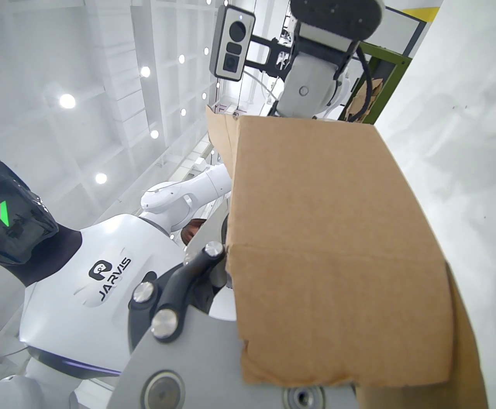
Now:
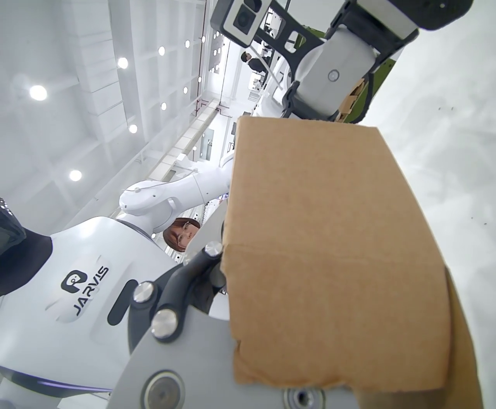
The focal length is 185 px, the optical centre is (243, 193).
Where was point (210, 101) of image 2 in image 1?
[228, 106]
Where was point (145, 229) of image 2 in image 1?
[163, 226]
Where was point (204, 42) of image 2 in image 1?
hidden
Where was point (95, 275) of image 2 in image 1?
[119, 265]
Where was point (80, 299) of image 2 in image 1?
[104, 286]
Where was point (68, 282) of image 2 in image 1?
[95, 271]
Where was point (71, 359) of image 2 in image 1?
[94, 341]
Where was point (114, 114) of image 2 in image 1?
[137, 120]
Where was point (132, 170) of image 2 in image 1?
[153, 173]
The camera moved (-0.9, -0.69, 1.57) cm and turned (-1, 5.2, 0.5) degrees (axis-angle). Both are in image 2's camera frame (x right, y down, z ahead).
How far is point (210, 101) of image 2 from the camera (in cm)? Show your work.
In image 1: (228, 106)
Lens distortion: small
Corrected for the turn = (228, 106) rotated by (1, -5.2, -0.5) degrees = (210, 101)
Parallax in x = 210 - 210 = 0 px, too small to triangulate
Depth by eye ≈ 650.4 cm
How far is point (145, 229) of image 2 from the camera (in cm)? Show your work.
In image 1: (163, 226)
Lens distortion: small
Corrected for the turn = (163, 226) rotated by (1, -5.2, -0.5) degrees = (143, 225)
Parallax in y = 225 - 229 = -4 px, too small to triangulate
Depth by eye ≈ 43.7 cm
